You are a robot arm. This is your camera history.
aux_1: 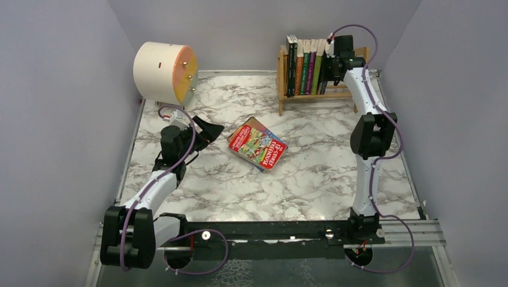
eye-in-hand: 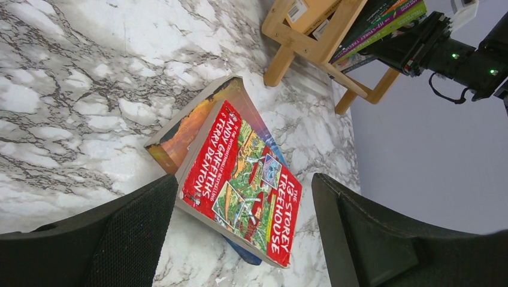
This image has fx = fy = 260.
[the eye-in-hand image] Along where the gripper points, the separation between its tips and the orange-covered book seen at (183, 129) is 4.1 inches.
